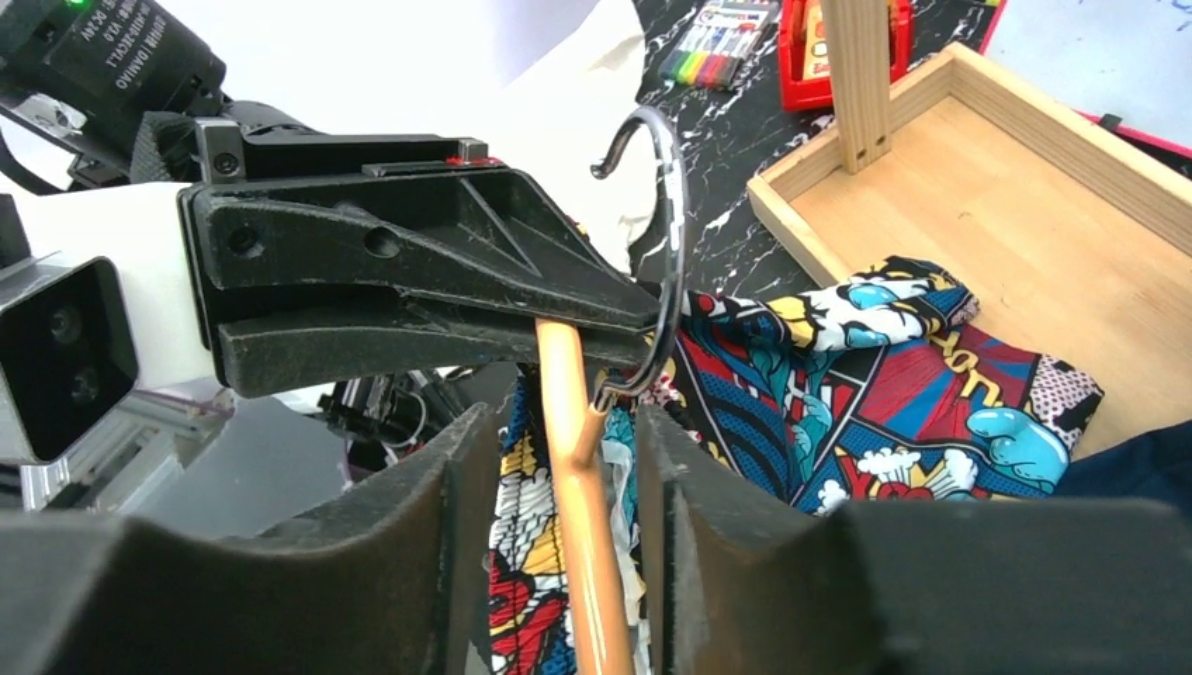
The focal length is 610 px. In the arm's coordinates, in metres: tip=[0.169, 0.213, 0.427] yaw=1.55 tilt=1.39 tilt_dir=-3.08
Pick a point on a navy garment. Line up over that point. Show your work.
Navy garment: pixel (1144, 467)
Where the gripper would land: (574, 422)
Offset right in the picture: about 0.232 m
Offset up in the picture: about 0.054 m (measured in the arm's xy plane; from this camera angle, the point appears below the landing spot)
Picture right, in the arm's axes = (cos(yaw), sin(yaw)) = (cos(1.55), sin(1.55)) = (0.021, 1.000)
Picture up, in the arm's axes = (-sin(yaw), cos(yaw)) = (-1.000, 0.021)
Move = offset right * picture right + offset up * picture up = 0.232 * (0.021, 1.000) + 0.054 * (-1.000, 0.021) = (-0.049, 0.233) m
Target = tip + move = (0.169, 0.213) + (-0.049, 0.233) = (0.120, 0.446) m
Distance to move = sqrt((-0.049)^2 + 0.233^2) = 0.238 m
Lined up to begin with (within 0.02 m)? 0.238 >= 0.02, so no
